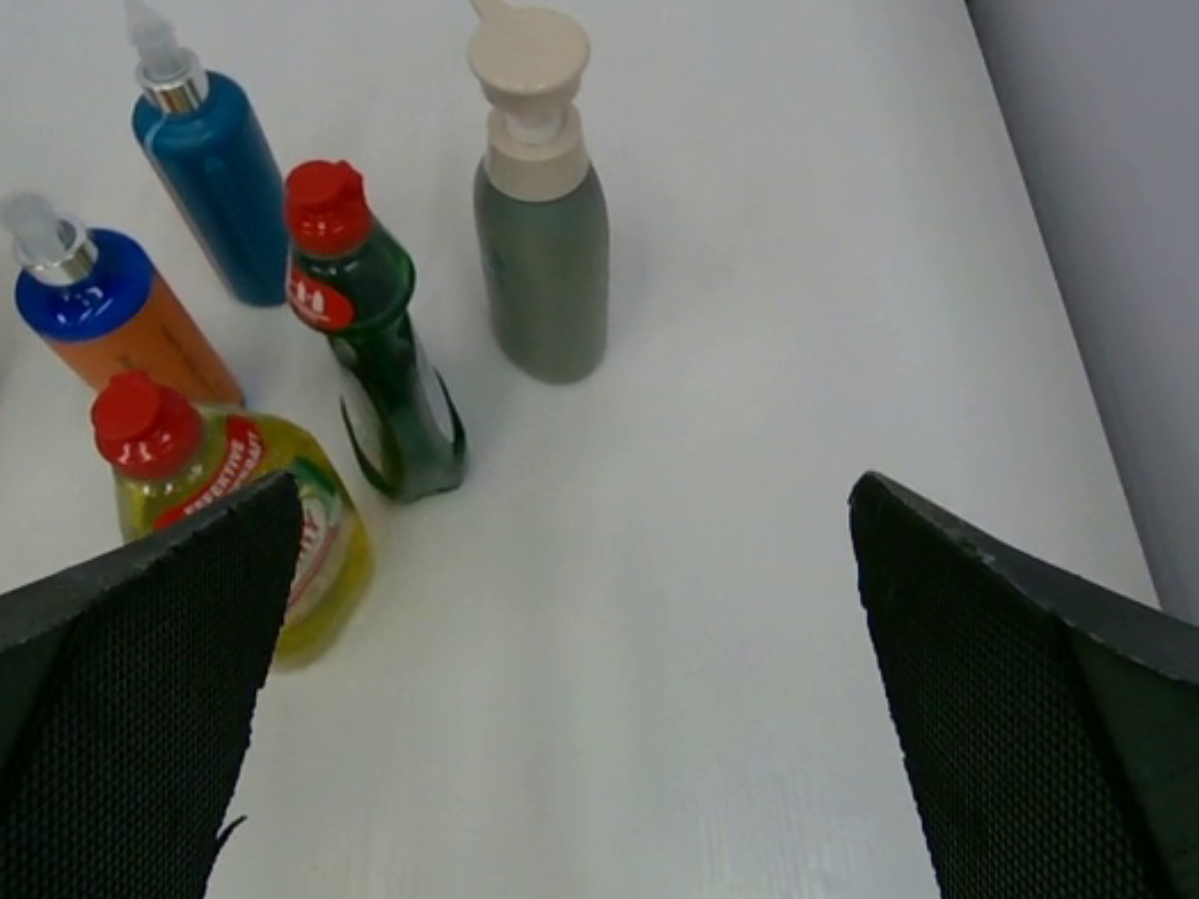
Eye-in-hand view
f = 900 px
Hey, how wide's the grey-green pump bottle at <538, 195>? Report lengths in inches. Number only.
2.2
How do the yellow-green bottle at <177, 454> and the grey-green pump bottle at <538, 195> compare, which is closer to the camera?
yellow-green bottle
